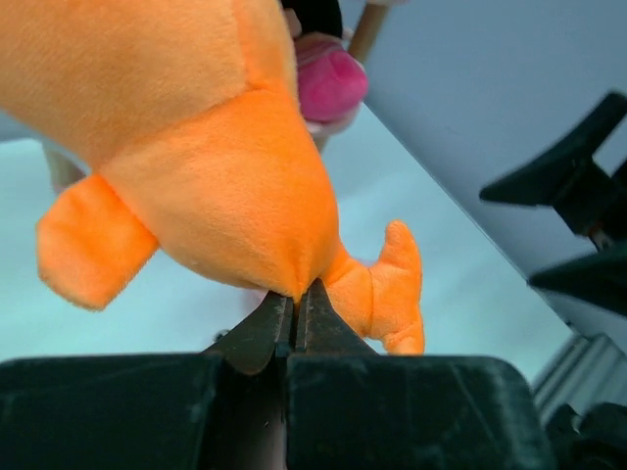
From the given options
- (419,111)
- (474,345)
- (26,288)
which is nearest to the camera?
(26,288)

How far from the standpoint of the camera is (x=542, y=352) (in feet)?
2.100

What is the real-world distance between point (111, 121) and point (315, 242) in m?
0.071

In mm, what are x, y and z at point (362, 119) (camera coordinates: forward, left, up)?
(847, -103, 267)

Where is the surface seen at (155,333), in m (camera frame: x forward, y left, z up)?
(0.461, 0.194, -0.112)

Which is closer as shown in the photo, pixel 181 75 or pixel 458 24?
pixel 181 75

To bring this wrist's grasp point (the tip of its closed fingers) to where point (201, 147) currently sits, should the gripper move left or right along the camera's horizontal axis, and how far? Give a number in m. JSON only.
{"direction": "left", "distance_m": 0.029}

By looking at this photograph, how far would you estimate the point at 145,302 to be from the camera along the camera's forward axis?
47.7cm

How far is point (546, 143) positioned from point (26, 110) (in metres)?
0.749

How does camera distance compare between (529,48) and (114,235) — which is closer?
(114,235)

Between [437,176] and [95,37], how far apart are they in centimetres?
83.1

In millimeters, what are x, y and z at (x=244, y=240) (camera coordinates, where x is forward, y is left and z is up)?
(116, 22, 0)

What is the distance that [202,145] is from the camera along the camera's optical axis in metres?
0.115

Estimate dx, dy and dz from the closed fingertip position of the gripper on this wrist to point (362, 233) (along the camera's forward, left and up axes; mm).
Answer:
(510, -86, 28)

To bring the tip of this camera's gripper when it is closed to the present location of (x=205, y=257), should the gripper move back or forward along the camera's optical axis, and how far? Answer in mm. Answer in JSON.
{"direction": "back", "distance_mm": 29}

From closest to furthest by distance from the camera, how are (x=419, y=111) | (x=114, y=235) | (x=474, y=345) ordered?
(x=114, y=235)
(x=474, y=345)
(x=419, y=111)

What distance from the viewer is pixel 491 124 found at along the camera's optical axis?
0.725 meters

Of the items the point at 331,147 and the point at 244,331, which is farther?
the point at 331,147

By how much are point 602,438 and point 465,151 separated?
539 mm

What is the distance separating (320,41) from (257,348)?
1.395 feet

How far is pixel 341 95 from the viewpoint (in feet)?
1.422

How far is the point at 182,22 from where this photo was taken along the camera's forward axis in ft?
0.339

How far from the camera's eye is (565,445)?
46.3 cm

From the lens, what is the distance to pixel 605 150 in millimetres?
601

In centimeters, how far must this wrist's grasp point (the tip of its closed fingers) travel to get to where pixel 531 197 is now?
25.8

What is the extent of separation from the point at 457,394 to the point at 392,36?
3.027ft

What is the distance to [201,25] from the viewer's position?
105 mm
